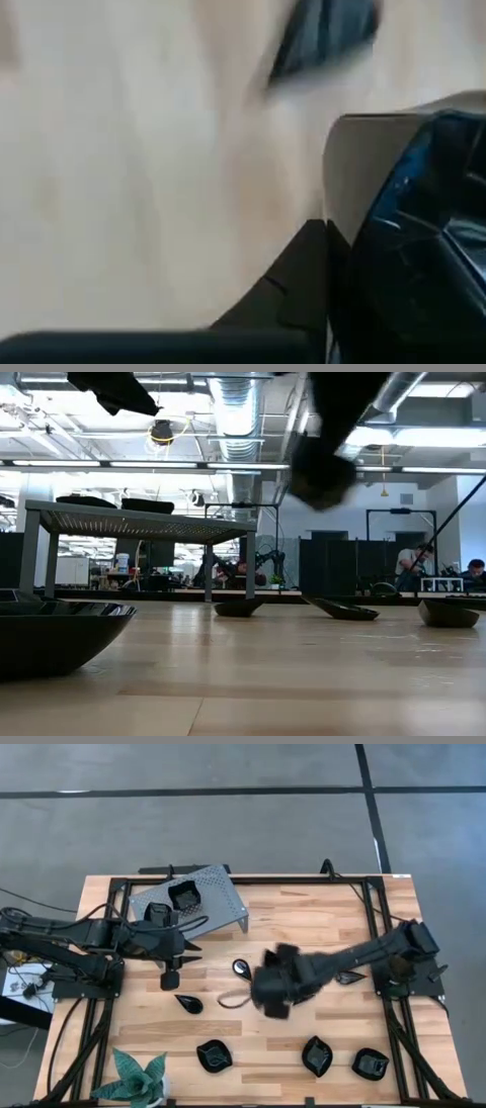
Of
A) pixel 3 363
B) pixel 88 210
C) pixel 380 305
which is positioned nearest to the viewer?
pixel 3 363

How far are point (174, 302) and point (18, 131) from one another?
119 millimetres

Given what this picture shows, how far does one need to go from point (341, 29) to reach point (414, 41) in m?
0.054

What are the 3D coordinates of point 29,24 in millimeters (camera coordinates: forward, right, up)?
(230, -106, 79)

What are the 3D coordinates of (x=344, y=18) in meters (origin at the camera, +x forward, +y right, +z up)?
(0.249, 0.058, 0.094)

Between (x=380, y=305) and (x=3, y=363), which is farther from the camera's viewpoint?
(x=380, y=305)

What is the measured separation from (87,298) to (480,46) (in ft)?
0.923

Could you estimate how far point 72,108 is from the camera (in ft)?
0.774

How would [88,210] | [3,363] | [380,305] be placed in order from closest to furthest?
[3,363], [380,305], [88,210]

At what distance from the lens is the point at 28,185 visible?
23.5cm

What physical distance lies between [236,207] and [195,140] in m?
0.044

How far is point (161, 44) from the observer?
24.1 cm

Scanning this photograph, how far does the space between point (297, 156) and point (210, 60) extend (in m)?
0.073

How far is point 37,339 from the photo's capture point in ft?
0.122

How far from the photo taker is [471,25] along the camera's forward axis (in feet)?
0.899

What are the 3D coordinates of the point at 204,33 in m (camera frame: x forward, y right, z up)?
(0.245, -0.021, 0.081)

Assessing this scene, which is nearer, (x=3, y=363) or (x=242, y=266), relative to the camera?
(x=3, y=363)

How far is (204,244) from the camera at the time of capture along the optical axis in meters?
0.252

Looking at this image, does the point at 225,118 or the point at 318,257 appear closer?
the point at 318,257

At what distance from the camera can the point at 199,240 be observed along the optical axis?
252 millimetres

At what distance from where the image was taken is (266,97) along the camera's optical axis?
9.98 inches

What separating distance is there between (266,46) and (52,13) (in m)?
0.111

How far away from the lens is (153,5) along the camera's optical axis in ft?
0.785
